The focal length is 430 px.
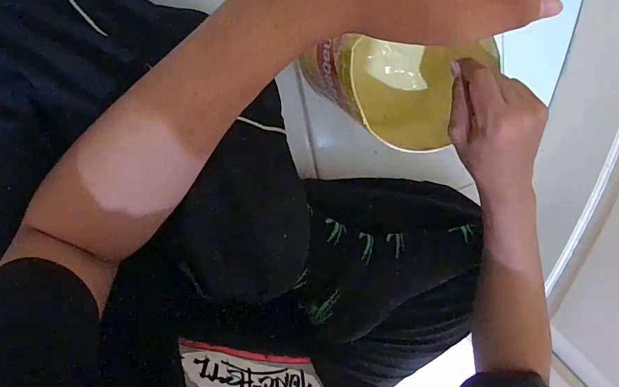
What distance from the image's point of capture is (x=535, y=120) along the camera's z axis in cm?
30.8

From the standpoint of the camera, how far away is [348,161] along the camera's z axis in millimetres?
500

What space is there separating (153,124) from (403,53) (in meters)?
0.318

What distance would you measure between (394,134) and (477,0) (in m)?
0.301

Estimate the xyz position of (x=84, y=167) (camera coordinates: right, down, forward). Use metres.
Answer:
(-0.132, -0.013, 0.226)

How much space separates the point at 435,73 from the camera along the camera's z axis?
45.5 cm

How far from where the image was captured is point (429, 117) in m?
0.467

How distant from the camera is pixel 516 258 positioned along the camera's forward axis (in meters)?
0.369

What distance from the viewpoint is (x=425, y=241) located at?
462mm

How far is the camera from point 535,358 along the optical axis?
385 millimetres

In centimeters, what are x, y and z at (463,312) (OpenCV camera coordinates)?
(18.5, 14.9, 48.5)

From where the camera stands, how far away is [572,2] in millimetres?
538

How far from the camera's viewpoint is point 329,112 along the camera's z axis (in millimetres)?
499

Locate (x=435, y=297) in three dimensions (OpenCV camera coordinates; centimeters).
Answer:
(14.6, 12.3, 47.5)
